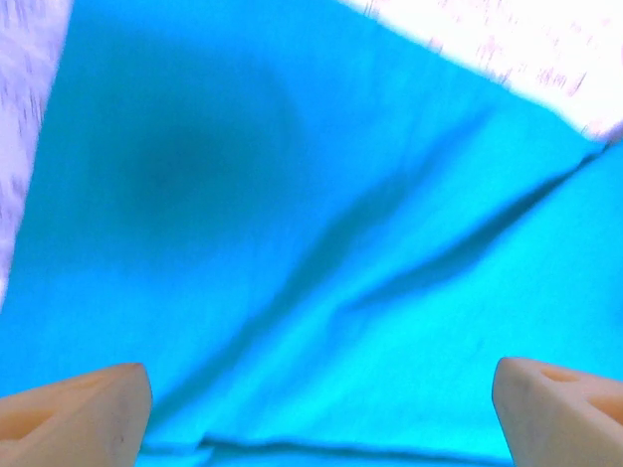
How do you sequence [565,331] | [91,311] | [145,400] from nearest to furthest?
[145,400] → [91,311] → [565,331]

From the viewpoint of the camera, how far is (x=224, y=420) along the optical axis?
16.3cm

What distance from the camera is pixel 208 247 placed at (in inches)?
6.54

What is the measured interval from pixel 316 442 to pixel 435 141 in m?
0.163

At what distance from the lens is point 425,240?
0.663ft

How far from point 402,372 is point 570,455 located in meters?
0.128

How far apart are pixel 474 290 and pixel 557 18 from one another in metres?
0.189

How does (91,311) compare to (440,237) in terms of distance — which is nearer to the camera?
(91,311)

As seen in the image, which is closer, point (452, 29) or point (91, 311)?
point (91, 311)

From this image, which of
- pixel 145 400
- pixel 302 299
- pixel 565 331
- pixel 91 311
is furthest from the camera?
pixel 565 331

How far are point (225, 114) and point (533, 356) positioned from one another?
0.698 feet

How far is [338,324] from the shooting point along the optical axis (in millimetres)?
181

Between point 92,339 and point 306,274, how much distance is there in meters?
0.090

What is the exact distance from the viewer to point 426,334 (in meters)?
0.197

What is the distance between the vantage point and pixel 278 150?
7.06 inches

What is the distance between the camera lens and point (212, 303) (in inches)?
6.47

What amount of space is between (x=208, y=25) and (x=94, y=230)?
0.101 m

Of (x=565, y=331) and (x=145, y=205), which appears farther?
(x=565, y=331)

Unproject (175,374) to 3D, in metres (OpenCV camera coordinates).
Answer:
(-0.056, 0.058, 0.158)

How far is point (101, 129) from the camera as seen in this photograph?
0.156m

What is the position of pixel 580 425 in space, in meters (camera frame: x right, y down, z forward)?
(0.045, 0.032, 0.064)

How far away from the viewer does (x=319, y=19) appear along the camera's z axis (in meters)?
0.191

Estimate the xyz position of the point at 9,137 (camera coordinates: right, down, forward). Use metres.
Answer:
(-0.114, -0.036, 0.145)
